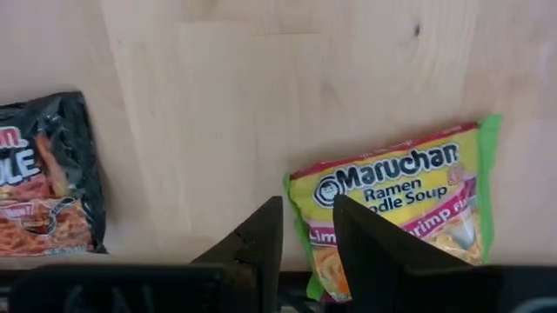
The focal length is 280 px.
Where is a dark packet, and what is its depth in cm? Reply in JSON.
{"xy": [43, 174], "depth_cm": 19.4}
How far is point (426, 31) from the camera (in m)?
0.171
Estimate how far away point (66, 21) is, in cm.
17.8
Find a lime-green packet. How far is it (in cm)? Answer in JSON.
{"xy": [400, 204], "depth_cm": 18.5}
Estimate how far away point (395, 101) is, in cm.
18.7
